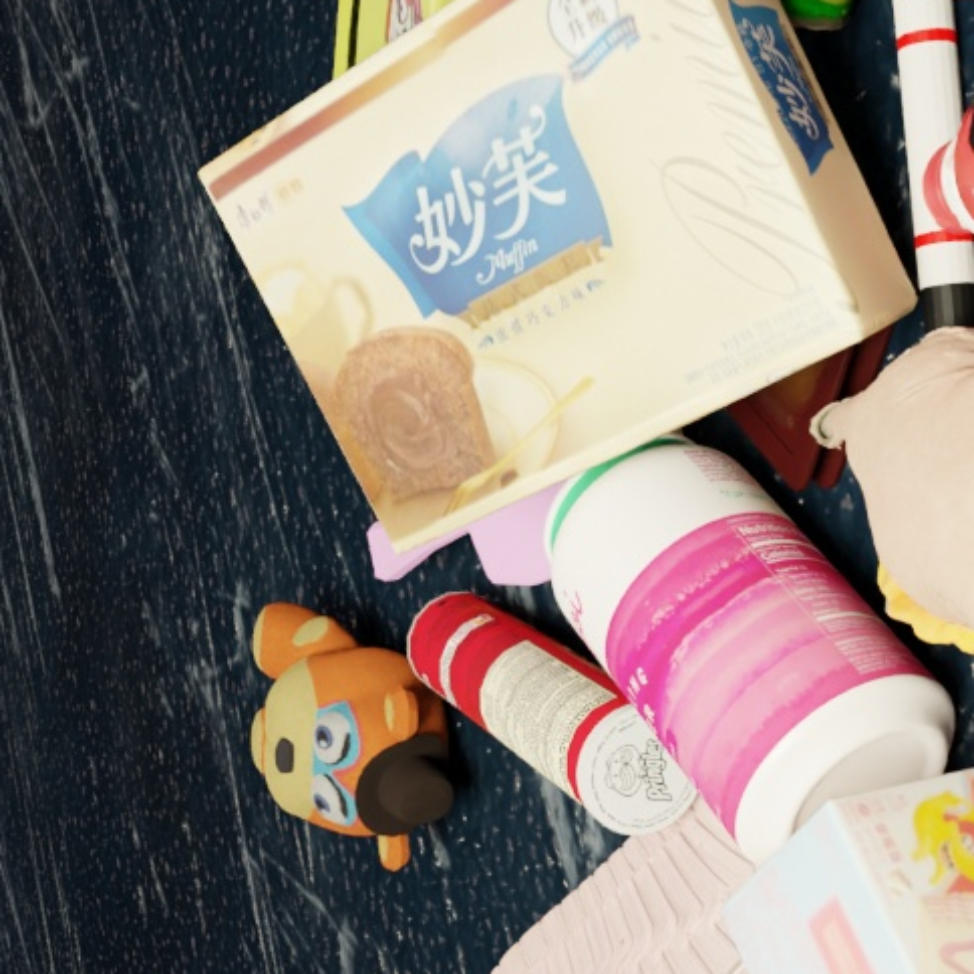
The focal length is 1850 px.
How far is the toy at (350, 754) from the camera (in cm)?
95.8
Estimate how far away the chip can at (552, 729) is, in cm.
79.4
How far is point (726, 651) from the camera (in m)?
0.622
